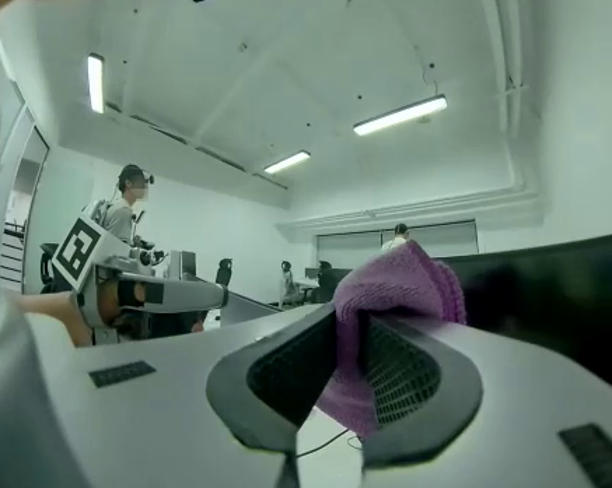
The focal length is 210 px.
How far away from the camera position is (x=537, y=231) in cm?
191.5

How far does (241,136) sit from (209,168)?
1223mm

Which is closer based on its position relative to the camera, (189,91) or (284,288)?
(189,91)

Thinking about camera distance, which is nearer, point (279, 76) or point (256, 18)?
point (256, 18)

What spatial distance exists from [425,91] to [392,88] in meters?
0.452

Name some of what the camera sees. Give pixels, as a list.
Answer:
- cloth [388, 297]

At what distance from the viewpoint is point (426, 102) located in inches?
65.21

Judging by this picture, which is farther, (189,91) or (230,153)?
(230,153)

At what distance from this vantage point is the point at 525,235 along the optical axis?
2048mm

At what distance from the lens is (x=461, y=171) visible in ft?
8.564

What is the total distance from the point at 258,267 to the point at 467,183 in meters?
4.714

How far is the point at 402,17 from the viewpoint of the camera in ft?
3.879

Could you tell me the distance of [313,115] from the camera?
3032 millimetres

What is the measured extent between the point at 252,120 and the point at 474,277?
3919mm

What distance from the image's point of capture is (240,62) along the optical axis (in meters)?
2.075

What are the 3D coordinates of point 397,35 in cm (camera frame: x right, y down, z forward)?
(86.0, -215.4, 140.5)

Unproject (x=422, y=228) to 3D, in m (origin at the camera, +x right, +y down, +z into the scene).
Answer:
(2.050, -0.224, 3.396)

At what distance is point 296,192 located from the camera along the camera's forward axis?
5.623 metres
